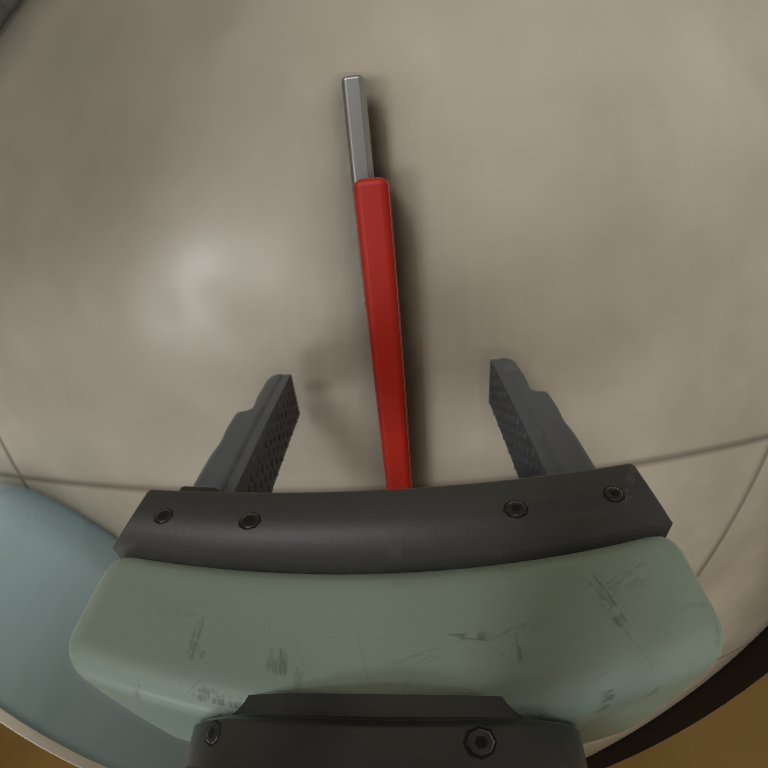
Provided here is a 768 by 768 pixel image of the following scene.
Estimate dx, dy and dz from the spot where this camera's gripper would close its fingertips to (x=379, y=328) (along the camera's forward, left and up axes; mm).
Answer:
(-18, 5, 22)

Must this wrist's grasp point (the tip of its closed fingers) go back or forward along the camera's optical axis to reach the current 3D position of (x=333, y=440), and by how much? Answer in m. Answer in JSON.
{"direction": "forward", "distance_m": 0.033}

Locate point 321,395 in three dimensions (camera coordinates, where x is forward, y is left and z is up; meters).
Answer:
(0.185, 0.029, -0.005)

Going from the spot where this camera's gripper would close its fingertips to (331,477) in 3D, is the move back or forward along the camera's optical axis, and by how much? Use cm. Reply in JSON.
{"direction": "forward", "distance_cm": 4.5}

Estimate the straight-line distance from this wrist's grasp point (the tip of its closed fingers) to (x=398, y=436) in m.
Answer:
0.02

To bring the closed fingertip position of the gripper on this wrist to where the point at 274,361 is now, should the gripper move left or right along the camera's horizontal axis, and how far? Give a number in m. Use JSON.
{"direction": "left", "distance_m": 0.053}

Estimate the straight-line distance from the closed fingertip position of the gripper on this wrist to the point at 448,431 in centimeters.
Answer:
4.6

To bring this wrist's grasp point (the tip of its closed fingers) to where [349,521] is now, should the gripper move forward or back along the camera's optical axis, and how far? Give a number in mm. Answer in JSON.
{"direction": "back", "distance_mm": 94}

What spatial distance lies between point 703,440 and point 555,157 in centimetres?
19.6

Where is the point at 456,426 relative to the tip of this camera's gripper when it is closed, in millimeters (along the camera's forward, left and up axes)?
(28, -32, -19)

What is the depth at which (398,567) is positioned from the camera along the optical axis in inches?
2.37

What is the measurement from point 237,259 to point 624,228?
16.8 cm

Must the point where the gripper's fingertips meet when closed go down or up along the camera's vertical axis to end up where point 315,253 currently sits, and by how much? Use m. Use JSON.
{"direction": "up", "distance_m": 0.054}

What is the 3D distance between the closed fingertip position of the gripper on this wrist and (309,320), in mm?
46

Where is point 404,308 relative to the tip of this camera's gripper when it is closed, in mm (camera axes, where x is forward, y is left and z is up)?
(1, -5, 33)

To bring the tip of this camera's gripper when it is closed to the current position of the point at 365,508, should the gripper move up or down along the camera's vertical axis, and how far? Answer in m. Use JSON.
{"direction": "down", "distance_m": 0.022}

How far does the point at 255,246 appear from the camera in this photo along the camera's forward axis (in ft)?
0.50

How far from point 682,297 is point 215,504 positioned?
21.0cm

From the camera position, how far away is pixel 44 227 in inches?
5.63

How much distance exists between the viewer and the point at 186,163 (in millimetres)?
135
